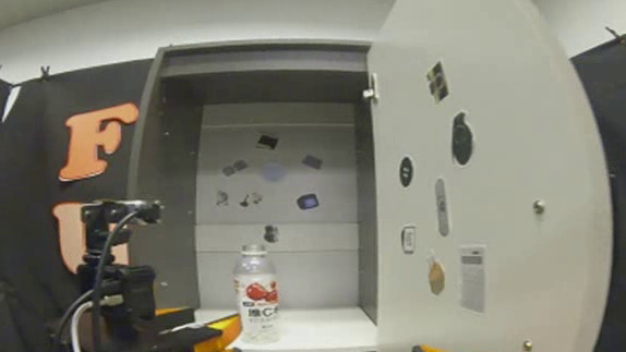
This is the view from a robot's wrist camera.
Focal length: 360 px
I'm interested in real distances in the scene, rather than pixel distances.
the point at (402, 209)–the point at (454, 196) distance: 13.1cm
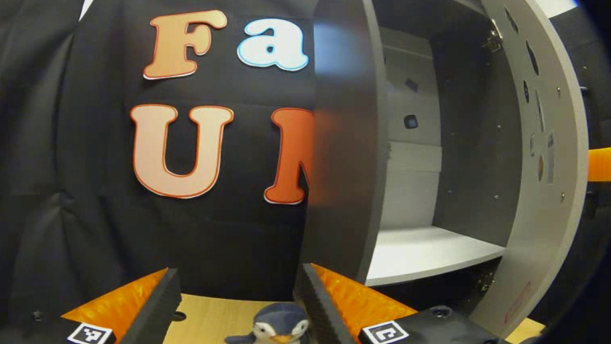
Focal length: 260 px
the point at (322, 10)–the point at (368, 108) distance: 39.6cm
